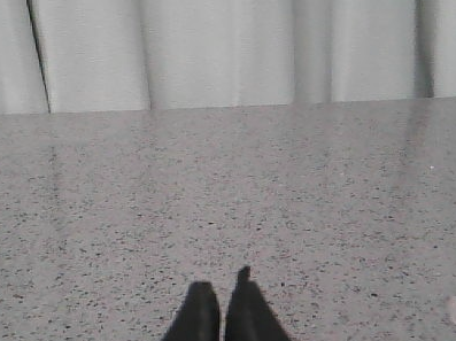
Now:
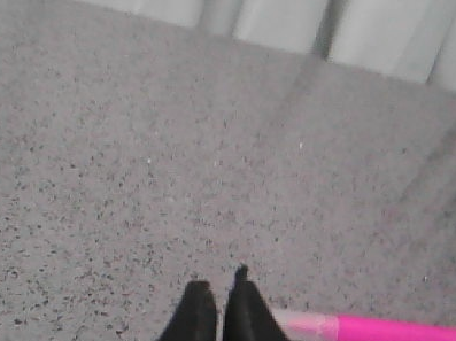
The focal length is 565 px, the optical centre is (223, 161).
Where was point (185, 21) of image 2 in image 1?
[282, 100]
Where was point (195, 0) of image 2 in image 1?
[287, 79]
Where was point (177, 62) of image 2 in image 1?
[284, 130]
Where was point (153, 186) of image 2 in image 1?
[291, 225]
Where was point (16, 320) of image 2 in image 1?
out of view
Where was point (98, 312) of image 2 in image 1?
hidden
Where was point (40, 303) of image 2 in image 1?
hidden
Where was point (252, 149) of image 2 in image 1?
[381, 179]
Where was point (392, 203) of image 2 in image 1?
out of view
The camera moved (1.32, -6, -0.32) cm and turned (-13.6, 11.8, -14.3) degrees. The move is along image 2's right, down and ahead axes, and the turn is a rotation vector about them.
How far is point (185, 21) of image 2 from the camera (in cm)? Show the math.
Same point in image 1: (282, 100)
Lens distortion: small
Corrected for the turn = (282, 100) rotated by (13.6, -11.8, 14.3) degrees = (197, -38)
Shift in y = -38 − 21 = -59 px
Pixels from centre = -38 − 161 = -199 px
Depth = (focal length × move down − pixels from centre × move ahead) ÷ shift = (565 × (-6) − (-199) × (-0.32)) ÷ (-59) = (-3390 − 63.68) ÷ (-59) = -3453.68 ÷ (-59) = 58.5 cm
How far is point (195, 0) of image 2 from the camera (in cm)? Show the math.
Same point in image 1: (287, 79)
Lens distortion: small
Corrected for the turn = (287, 79) rotated by (13.6, -11.8, 14.3) degrees = (208, -59)
Shift in y = -59 − 0 = -59 px
Pixels from centre = -59 − 161 = -220 px
Depth = (focal length × move down − pixels from centre × move ahead) ÷ shift = (565 × (-6) − (-220) × (-0.32)) ÷ (-59) = (-3390 − 70.4) ÷ (-59) = -3460.4 ÷ (-59) = 58.7 cm
